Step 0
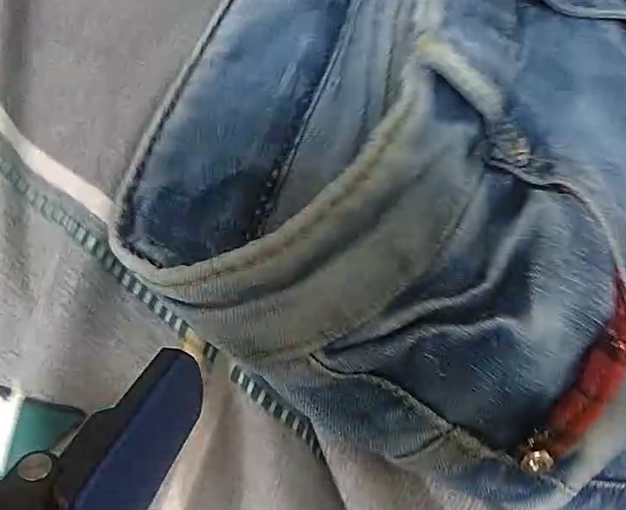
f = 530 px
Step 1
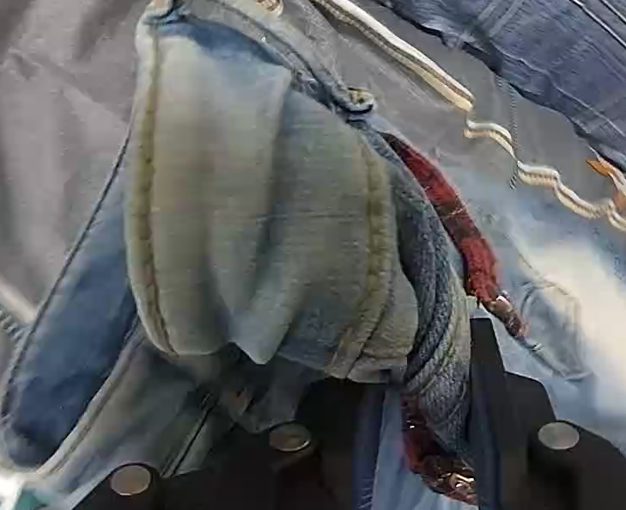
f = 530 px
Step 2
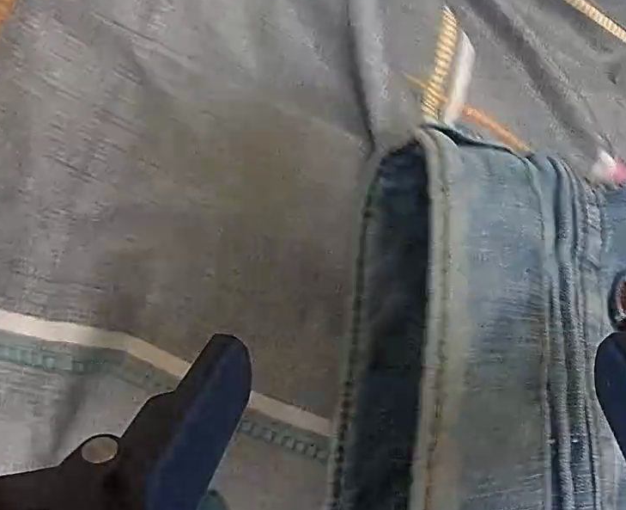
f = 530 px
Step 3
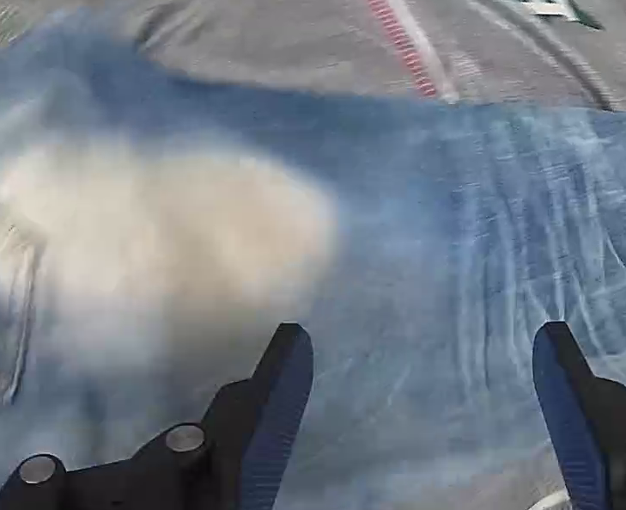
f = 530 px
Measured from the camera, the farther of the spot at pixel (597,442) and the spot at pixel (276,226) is the spot at pixel (276,226).
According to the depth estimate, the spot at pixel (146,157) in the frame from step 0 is 14.2cm from the camera.
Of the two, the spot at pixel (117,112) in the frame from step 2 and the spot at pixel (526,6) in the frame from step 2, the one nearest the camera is the spot at pixel (117,112) in the frame from step 2.
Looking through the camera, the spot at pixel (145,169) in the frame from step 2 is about 17.6cm away.
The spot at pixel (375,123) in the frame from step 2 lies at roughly 19.8cm from the camera.
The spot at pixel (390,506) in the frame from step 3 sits 22.4cm from the camera.
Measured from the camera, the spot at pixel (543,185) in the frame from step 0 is 14.3cm away.
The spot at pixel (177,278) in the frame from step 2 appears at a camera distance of 17.6cm.
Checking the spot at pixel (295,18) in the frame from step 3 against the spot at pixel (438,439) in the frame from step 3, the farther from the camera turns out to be the spot at pixel (295,18) in the frame from step 3.
